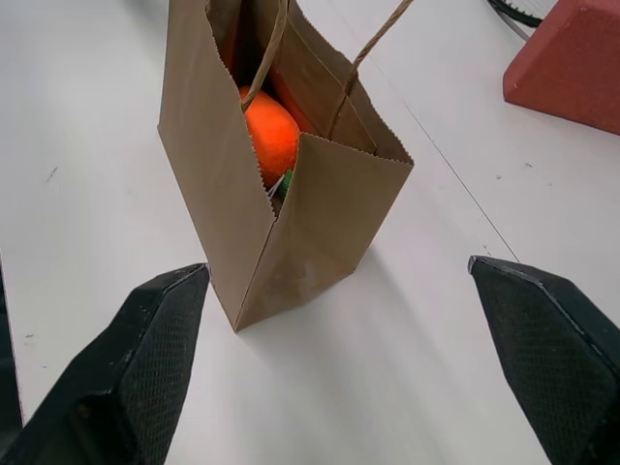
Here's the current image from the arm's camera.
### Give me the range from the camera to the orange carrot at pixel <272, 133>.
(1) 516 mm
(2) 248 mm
(2) 248 mm

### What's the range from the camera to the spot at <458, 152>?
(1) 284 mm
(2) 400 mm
(2) 400 mm

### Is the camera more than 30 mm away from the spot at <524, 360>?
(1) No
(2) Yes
(2) Yes

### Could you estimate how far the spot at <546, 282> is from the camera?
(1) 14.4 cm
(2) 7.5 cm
(2) 7.5 cm

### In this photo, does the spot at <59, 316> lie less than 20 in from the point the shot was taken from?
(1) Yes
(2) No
(1) Yes

